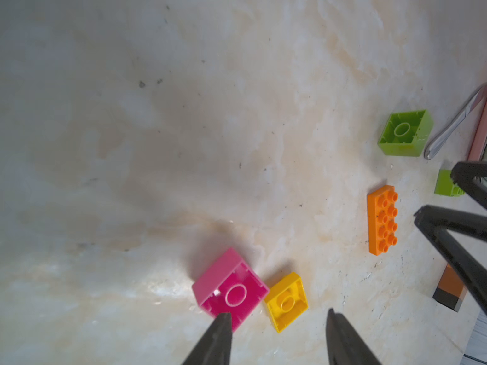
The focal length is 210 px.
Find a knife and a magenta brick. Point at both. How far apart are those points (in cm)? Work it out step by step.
Knife: at (434, 145), depth ≈ 25.4 cm
Magenta brick: at (230, 290), depth ≈ 12.2 cm
Difference across the image ≈ 24.3 cm
Depth difference = 25.4 − 12.2 = 13.2 cm
Total distance = √(difference across the image² + depth difference²) = √(24.3² + 13.2²) = 27.7 cm
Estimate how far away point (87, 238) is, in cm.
9.7
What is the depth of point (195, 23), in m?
0.10
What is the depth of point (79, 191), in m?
0.09
